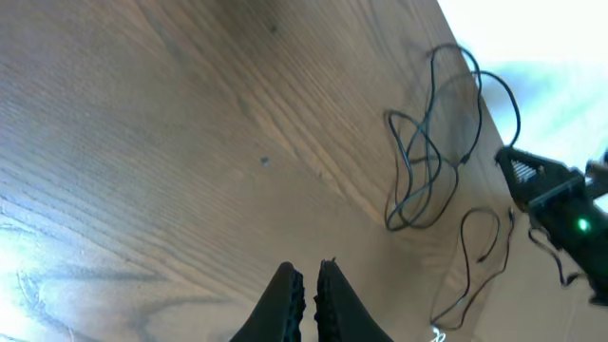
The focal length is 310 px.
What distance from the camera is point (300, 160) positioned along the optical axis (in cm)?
37.9

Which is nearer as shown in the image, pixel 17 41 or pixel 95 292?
pixel 17 41

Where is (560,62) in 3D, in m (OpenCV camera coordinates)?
(0.405, -0.174, 0.488)

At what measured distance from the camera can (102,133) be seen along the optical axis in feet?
0.830

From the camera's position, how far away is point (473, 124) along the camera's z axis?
626 millimetres

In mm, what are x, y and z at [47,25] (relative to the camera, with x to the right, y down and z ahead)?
(-190, -106, 223)

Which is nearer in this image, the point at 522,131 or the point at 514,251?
the point at 522,131

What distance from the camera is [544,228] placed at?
1.206 feet

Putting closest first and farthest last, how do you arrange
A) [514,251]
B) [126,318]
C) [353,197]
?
[126,318]
[353,197]
[514,251]

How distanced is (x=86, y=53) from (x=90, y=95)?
3.2 cm

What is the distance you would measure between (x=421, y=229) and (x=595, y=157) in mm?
404

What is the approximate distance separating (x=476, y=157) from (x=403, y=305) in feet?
1.127

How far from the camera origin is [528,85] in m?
0.554

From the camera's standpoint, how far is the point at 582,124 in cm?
57.0

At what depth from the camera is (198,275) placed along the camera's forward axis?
0.322 m

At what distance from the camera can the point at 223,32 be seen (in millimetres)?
299

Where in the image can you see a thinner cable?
(467, 257)

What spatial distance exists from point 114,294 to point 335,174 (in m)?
0.278
